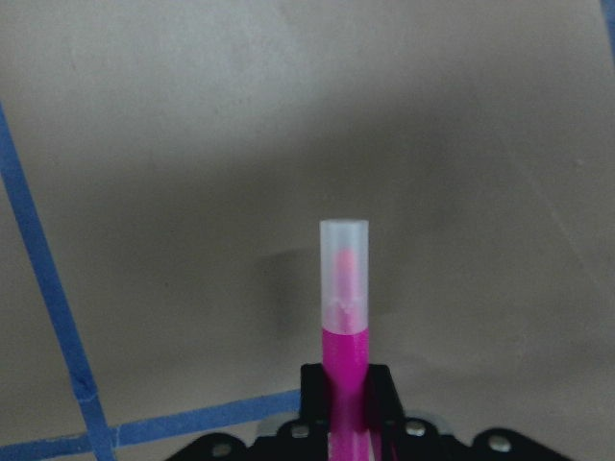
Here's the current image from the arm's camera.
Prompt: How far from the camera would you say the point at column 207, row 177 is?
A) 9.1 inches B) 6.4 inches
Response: B

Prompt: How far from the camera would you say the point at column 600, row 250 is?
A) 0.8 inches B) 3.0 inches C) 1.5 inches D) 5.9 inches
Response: D

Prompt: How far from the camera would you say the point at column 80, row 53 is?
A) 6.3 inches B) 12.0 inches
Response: A

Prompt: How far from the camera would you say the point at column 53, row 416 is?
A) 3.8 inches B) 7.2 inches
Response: B

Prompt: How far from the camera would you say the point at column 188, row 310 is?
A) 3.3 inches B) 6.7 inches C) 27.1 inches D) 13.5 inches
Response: B

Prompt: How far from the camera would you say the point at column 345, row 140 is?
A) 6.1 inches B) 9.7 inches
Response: A

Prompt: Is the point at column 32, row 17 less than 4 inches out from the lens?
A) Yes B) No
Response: B

